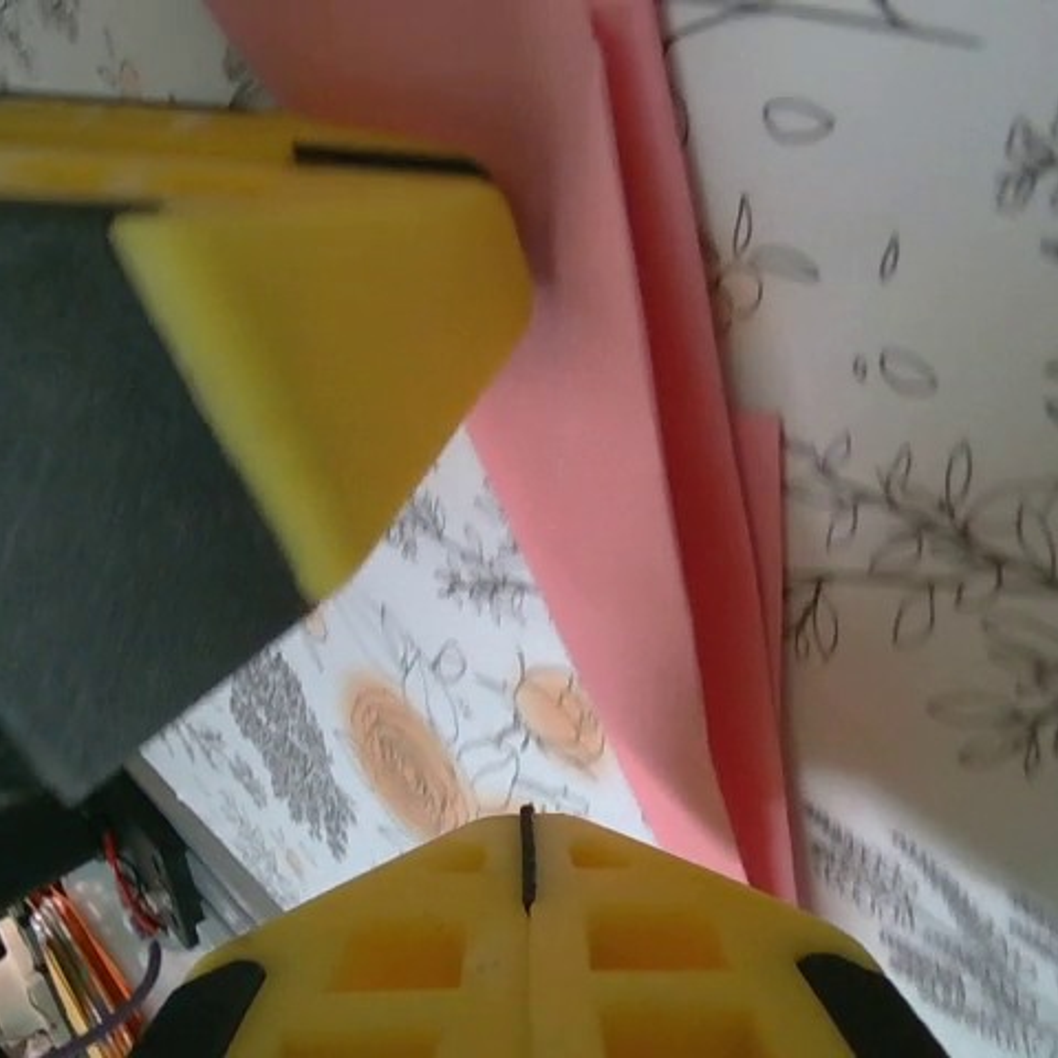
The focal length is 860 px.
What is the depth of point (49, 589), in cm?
7.1
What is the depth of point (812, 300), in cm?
7.9
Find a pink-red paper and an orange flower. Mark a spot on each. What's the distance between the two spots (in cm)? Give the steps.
Pink-red paper: pixel (490, 78), depth ≈ 9.4 cm
Orange flower: pixel (552, 704), depth ≈ 13.1 cm
Difference in the image plane ≈ 7.6 cm
Depth difference = 13.1 - 9.4 = 3.7 cm
Total distance = √(difference in the image plane² + depth difference²) = √(7.6² + 3.7²) = 8.5 cm
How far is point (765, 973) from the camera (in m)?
0.060
